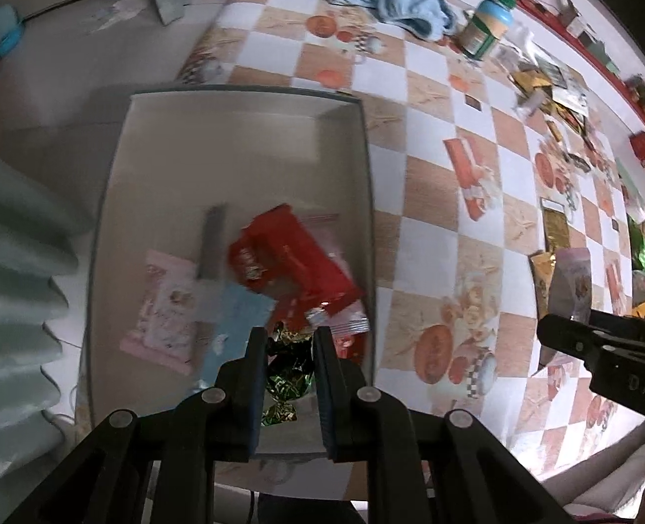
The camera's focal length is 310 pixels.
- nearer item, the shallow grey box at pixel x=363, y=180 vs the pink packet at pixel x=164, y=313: The pink packet.
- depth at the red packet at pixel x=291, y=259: 195 mm.
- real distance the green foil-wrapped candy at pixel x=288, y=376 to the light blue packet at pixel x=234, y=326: 98 mm.
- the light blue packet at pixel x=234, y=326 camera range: 197 mm.
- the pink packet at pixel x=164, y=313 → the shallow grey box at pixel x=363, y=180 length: 174 mm.
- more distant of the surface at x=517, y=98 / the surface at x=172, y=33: The surface at x=172, y=33.
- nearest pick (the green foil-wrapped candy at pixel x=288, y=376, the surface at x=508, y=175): The green foil-wrapped candy at pixel x=288, y=376.
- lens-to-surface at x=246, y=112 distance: 240 mm.
